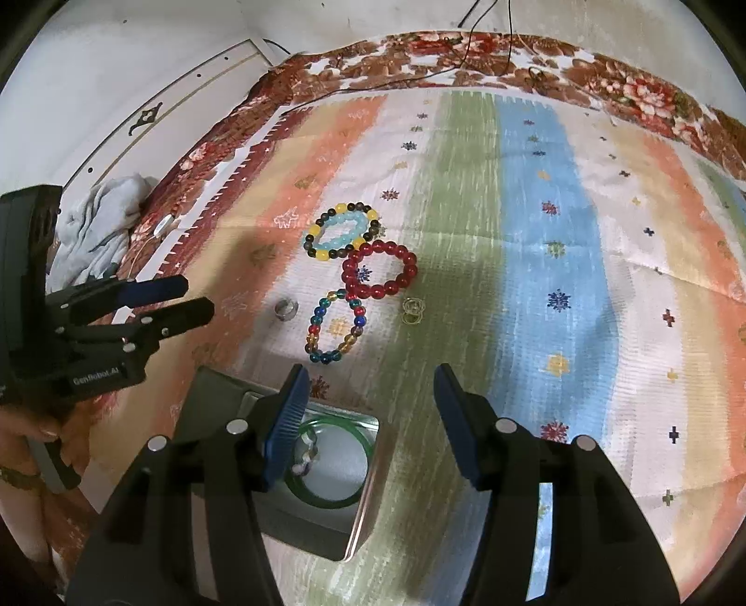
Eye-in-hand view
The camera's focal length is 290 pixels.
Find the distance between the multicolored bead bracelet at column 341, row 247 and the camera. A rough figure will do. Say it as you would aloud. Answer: three hundred seven millimetres
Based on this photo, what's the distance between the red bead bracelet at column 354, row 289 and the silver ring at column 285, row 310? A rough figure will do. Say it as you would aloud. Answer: seventy-two millimetres
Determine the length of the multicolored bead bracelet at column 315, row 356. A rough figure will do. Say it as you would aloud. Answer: seventy-one millimetres
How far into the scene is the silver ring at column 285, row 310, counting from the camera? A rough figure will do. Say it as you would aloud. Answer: two hundred seventy-five millimetres
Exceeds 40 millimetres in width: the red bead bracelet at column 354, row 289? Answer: yes
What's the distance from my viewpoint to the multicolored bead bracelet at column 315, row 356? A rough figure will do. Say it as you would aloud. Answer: two hundred forty-two millimetres
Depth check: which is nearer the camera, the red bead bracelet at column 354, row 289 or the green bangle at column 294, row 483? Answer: the green bangle
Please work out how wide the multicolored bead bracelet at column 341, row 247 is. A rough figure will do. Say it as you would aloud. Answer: ninety millimetres
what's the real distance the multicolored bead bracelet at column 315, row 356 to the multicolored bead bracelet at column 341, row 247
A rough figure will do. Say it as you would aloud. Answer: one hundred twenty-six millimetres
